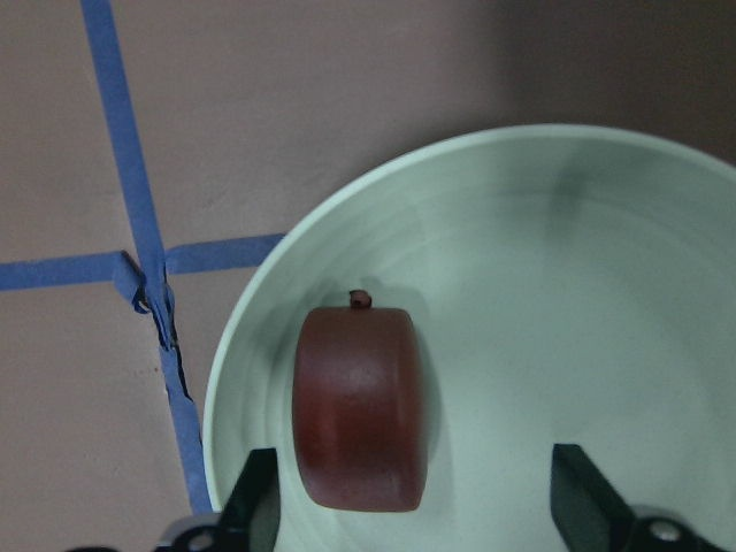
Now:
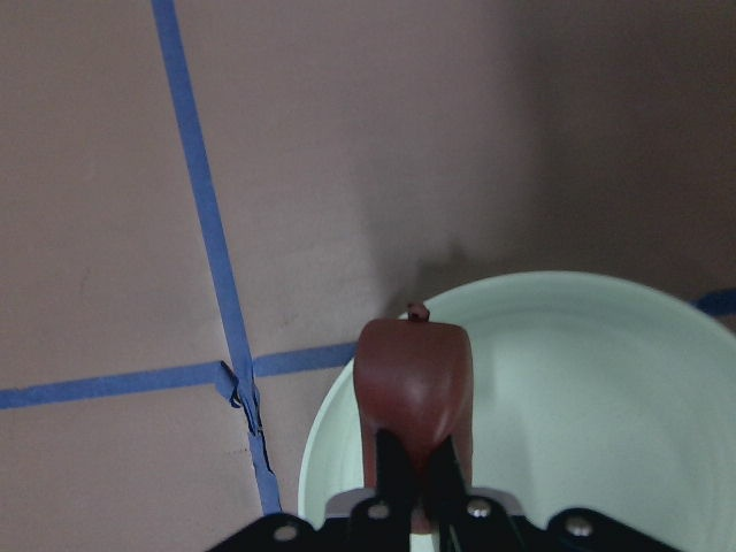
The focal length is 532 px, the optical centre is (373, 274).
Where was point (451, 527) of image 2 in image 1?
on the gripper
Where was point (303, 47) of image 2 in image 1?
out of view
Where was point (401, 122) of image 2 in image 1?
out of view
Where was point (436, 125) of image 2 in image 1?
out of view
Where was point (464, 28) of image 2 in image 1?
out of view
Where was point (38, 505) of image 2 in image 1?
out of view
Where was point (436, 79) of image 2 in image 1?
out of view
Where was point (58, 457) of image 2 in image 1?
out of view
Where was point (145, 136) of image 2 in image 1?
out of view
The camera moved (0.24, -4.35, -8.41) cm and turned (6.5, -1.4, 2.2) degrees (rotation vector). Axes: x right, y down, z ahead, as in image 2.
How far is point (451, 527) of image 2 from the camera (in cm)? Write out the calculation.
In image 1: it moves with the camera, so can't triangulate
Depth ≈ 11.0 cm
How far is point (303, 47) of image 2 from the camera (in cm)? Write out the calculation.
In image 1: out of view, so can't triangulate
Depth ≈ 23.9 cm
